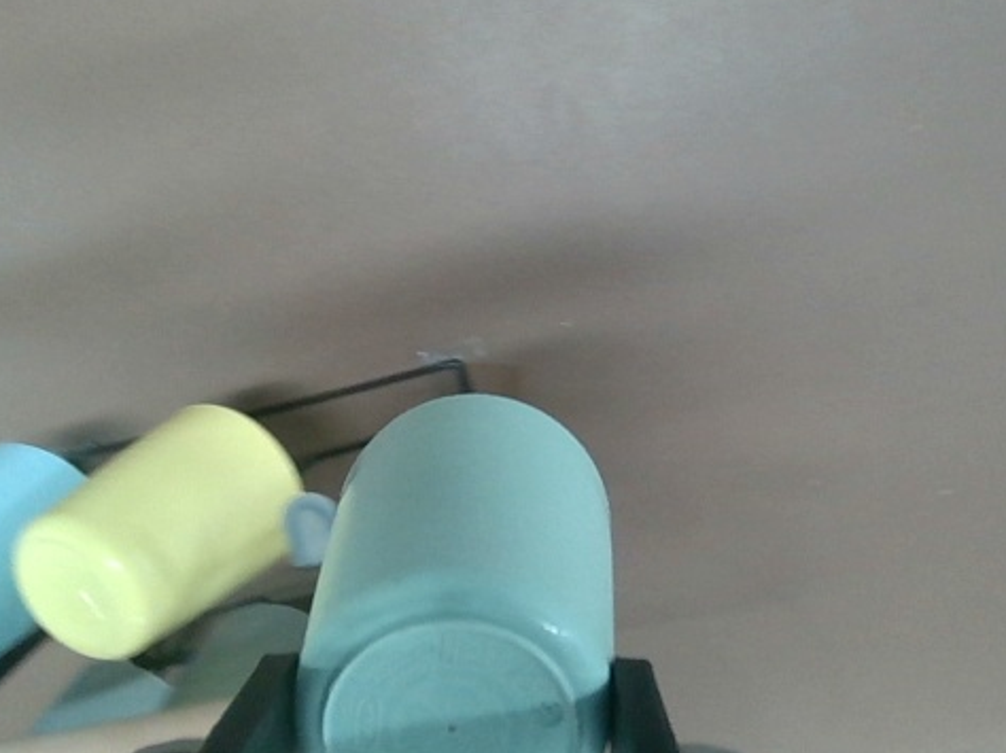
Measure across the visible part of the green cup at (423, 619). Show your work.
Actual span ≈ 5.4 cm
Edge pixels: (312, 609), (612, 638)
Span in pixels = sqrt((612 - 312)^2 + (638 - 609)^2) = 301 px
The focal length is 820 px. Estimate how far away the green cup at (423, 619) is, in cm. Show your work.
Distance from the camera = focal length * actual span / span in pixels = 820 * 5.4 / 301 = 14.7 cm
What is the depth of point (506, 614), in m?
0.136
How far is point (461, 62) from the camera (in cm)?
36.8
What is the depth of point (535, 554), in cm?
15.0
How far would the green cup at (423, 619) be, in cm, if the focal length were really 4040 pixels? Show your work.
Distance from the camera = focal length * actual span / span in pixels = 4040 * 5.4 / 301 = 72.5 cm
